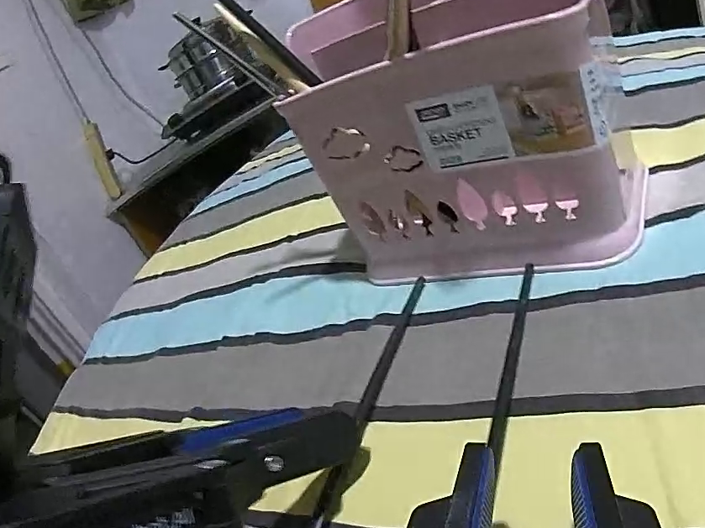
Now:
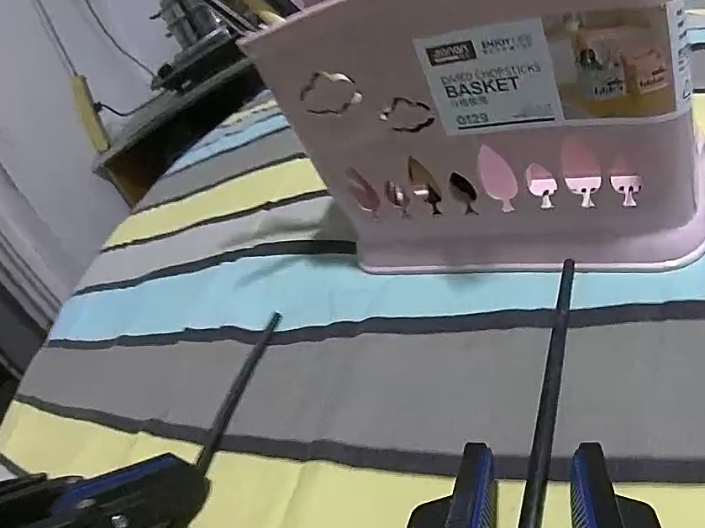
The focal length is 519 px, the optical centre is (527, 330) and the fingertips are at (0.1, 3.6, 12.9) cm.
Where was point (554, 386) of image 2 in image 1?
[515, 353]
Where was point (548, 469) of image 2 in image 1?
[509, 409]
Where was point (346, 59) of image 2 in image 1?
[357, 118]
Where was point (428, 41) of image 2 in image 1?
[416, 104]
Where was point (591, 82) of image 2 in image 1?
[531, 128]
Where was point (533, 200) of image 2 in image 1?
[499, 219]
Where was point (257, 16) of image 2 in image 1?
[285, 82]
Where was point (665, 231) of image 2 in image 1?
[600, 237]
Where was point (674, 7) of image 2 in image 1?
[585, 69]
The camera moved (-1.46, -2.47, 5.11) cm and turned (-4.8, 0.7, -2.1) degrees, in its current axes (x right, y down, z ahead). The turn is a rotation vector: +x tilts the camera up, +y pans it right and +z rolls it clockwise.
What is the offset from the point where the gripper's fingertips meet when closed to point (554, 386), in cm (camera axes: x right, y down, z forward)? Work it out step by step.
Match in image 1: (515, 353)
Lens distortion: small
With the camera's turn undone = (515, 353) rotated by (4.8, -0.7, 2.1) degrees = (509, 309)
Shift in y = 309 − 386 = -77 px
Pixels from centre = 309 − 330 = -21 px
Depth = (focal length × move down − pixels from centre × move ahead) / shift = (519 × (-2.47) − (-21) × 5.11) / (-77) = (-1281.93 − (-107.31)) / (-77) = -1174.62 / (-77) = 15.3 cm
Right of the camera = (x − centre x) × depth / focal length = (554 − 527) × 15.3 / 519 = 0.8 cm
Down from the camera = (y − centre y) × depth / focal length = (386 − 330) × 15.3 / 519 = 1.7 cm
Offset = (right, down, depth) − fingertips = (0.8, 1.7, 15.3) − (0.1, 3.6, 12.9) = (0.7, -1.9, 2.4) cm
Is that point where the fingertips would close? no
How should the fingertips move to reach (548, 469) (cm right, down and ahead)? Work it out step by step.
Match in image 1: (509, 409)
Lens distortion: small
With the camera's turn undone = (509, 409) rotated by (4.8, -0.7, 2.1) degrees = (501, 364)
Shift in y = 364 − 469 = -105 px
Pixels from centre = 364 − 330 = 34 px
Depth = (focal length × move down − pixels from centre × move ahead) / shift = (519 × (-2.47) − 34 × 5.11) / (-105) = (-1281.93 − 173.74) / (-105) = -1455.67 / (-105) = 13.9 cm
Right of the camera = (x − centre x) × depth / focal length = (548 − 527) × 13.9 / 519 = 0.6 cm
Down from the camera = (y − centre y) × depth / focal length = (469 − 330) × 13.9 / 519 = 3.7 cm
Offset = (right, down, depth) − fingertips = (0.6, 3.7, 13.9) − (0.1, 3.6, 12.9) = (0.5, 0.1, 1.0) cm
Is that point where the fingertips would close? maybe
